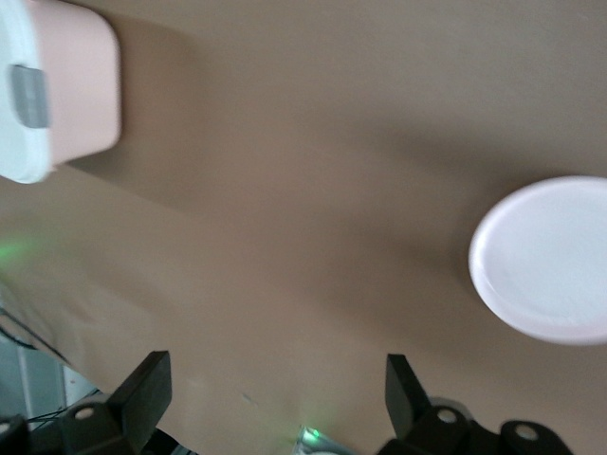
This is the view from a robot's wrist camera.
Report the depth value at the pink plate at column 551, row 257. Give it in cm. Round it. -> Roughly 40 cm
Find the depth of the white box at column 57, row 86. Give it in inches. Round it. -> Roughly 17 in
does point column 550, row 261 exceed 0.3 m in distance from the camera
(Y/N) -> Y
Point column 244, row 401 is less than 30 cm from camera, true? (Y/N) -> N
